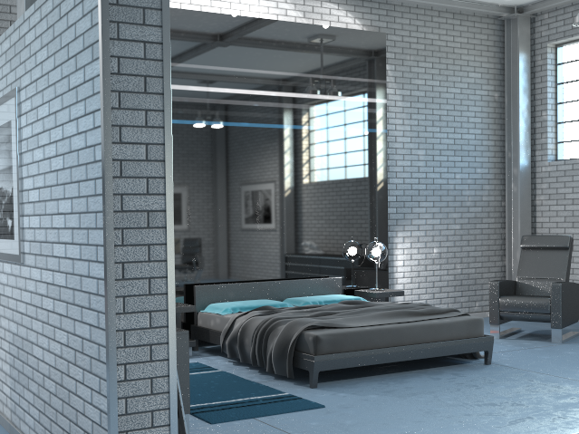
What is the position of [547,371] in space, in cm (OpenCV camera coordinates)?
(217, 131, 693)

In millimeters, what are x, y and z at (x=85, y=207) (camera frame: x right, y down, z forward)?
(-911, -45, 3542)

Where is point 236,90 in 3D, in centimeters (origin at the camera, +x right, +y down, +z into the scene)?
(-56, -135, 859)

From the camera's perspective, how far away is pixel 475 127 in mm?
10606

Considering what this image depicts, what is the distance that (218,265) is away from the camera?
8.44 metres

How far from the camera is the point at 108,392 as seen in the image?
3.31 metres

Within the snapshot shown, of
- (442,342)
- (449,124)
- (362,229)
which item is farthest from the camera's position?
(449,124)

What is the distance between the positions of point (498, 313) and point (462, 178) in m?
2.28

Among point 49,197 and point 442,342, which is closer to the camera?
point 49,197

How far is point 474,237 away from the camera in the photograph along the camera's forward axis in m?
10.6

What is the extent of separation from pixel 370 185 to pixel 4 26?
4399 millimetres

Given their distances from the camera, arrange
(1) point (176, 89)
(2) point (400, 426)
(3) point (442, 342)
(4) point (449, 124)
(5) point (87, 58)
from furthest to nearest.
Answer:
(4) point (449, 124) → (1) point (176, 89) → (3) point (442, 342) → (2) point (400, 426) → (5) point (87, 58)

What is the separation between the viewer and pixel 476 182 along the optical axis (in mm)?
10607

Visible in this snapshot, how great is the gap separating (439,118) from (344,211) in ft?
6.42

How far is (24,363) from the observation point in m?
4.60

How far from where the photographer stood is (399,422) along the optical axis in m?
5.22

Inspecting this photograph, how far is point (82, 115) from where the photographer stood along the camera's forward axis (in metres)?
3.55

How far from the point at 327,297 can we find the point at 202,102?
2.43 m

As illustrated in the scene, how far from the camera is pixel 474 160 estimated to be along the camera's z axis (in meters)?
10.6

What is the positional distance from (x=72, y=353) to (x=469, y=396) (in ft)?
10.9

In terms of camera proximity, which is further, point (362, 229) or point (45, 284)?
point (362, 229)

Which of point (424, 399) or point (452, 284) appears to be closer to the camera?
point (424, 399)

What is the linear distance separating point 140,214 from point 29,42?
1546 mm
